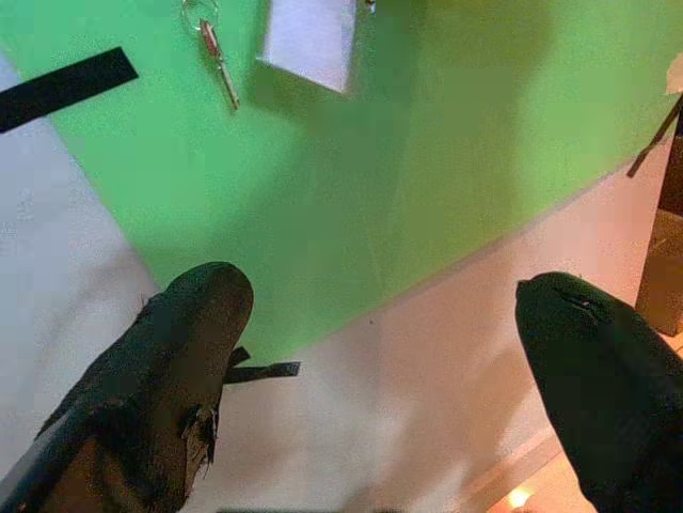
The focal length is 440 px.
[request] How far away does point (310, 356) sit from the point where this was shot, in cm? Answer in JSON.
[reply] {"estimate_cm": 42.6}
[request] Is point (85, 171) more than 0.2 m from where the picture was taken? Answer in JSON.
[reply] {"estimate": true}
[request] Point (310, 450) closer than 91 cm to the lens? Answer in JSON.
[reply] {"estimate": true}
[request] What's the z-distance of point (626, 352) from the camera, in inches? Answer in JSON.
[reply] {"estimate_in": 2.6}
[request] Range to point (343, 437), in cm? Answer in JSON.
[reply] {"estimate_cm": 51.4}
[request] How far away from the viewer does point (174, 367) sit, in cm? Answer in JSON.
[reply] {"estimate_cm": 6.5}
